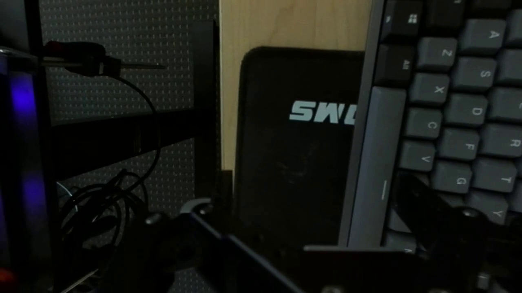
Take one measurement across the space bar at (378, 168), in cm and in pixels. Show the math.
True size ≈ 1.9 cm
Edge pixels: (360, 166), (392, 171)
Apparent size = √((392 − 360)² + (171 − 166)²) = 32 px
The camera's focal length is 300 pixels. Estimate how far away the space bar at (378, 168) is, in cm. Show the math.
Depth = focal length × true size / apparent size = 300 × 1.9 / 32 = 17.8 cm
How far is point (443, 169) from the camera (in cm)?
16.8
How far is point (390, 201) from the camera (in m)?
0.181
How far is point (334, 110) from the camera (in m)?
0.204
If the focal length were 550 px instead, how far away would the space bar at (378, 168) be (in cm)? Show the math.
Depth = focal length × true size / apparent size = 550 × 1.9 / 32 = 32.7 cm
